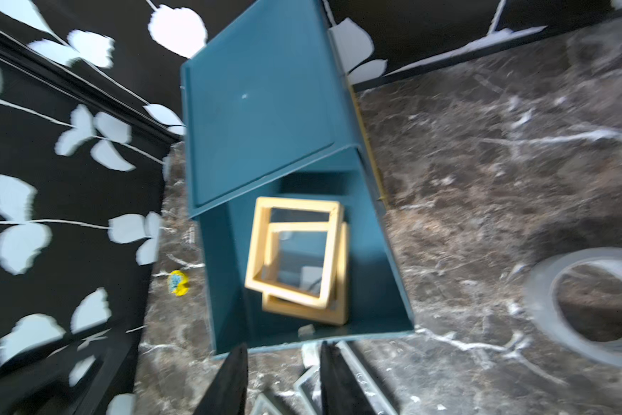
**Question:** Is the tape roll seen at (536, 300) less than 20 inches away from the gripper tips or not? Reply YES or NO.
**Answer:** YES

